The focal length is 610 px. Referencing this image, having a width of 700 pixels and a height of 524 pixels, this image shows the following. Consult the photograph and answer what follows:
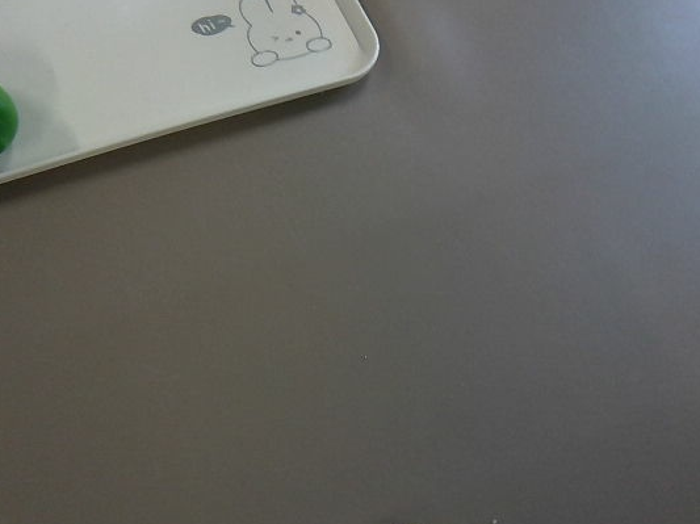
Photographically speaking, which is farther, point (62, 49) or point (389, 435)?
point (62, 49)

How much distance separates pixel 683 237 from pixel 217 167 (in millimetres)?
322

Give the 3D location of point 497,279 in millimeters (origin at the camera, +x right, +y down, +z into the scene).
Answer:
(93, 11, 389)

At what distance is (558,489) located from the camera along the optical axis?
347mm

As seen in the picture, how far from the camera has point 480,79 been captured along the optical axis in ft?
1.46

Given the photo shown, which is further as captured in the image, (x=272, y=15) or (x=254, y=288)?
(x=272, y=15)

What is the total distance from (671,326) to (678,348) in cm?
1.5

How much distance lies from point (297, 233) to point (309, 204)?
0.071 ft

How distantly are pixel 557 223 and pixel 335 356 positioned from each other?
17.9 centimetres

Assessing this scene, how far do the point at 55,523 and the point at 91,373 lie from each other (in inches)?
2.89

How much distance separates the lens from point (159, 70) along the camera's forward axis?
0.40 metres

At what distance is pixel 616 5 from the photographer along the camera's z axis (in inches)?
19.68

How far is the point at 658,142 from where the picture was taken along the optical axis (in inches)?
17.86

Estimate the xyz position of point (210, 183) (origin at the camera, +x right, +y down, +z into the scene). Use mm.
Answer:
(-86, -49, 378)

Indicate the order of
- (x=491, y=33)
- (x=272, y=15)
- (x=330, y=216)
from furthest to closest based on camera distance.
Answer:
(x=491, y=33) → (x=272, y=15) → (x=330, y=216)

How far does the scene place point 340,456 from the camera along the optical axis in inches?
13.10

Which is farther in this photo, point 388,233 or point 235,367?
point 388,233

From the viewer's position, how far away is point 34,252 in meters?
0.34

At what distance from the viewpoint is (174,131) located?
38.4 centimetres

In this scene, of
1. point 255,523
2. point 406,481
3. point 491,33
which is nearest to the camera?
point 255,523

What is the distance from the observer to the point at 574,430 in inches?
14.24

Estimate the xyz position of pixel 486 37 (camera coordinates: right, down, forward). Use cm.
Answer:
(10.4, -17.1, 46.2)

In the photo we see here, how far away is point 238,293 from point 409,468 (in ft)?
0.45
